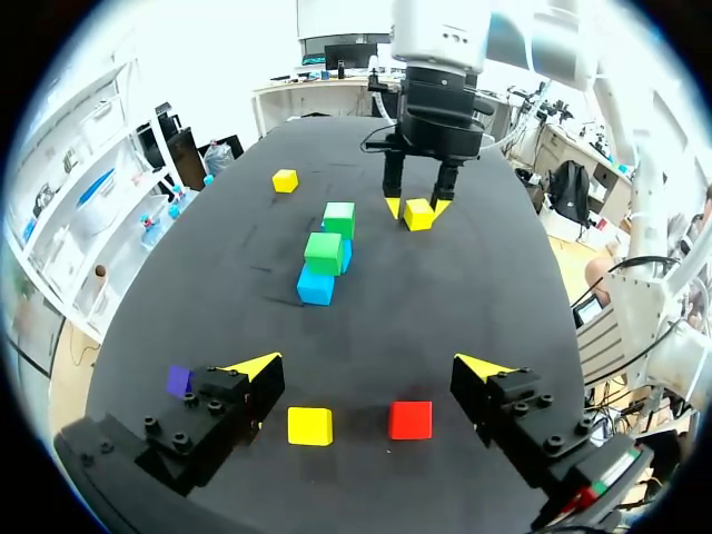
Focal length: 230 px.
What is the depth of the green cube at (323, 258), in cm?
21.9
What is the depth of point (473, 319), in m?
0.23
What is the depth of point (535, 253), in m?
0.29
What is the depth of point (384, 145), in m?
0.23
